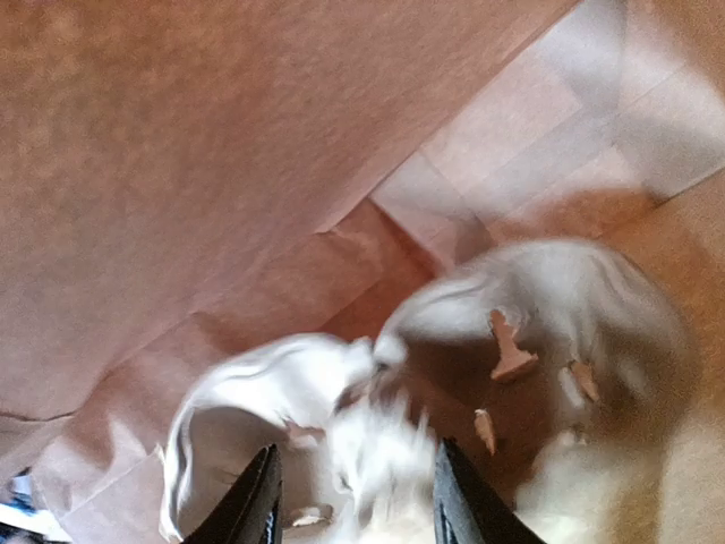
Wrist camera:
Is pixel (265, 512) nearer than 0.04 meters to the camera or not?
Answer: No.
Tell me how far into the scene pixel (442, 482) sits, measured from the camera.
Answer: 8.6 centimeters.
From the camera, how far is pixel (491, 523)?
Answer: 5.9 centimeters.
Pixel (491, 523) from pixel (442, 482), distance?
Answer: 2.7 centimeters.
